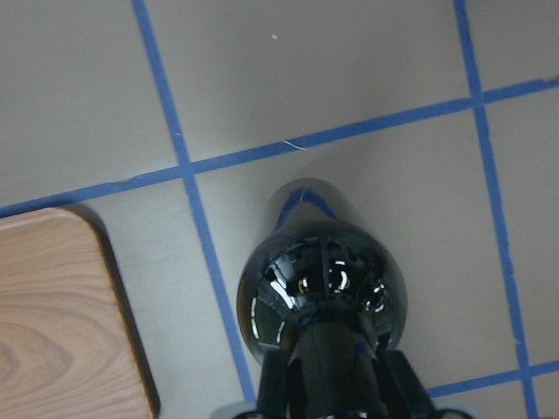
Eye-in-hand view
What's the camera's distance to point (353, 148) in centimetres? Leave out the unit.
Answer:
39.9
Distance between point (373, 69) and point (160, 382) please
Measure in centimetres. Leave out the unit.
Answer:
32.4
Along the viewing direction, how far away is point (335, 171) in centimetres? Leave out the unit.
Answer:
40.2
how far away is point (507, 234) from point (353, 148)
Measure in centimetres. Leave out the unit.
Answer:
15.1
